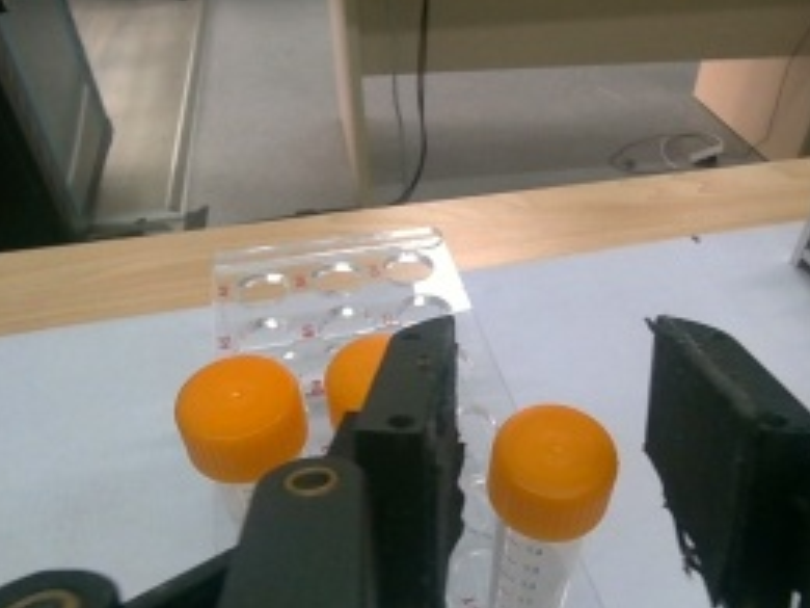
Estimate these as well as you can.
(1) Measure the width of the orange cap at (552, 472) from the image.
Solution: 2.0 cm.
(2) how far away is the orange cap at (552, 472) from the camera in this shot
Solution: 10.6 cm.
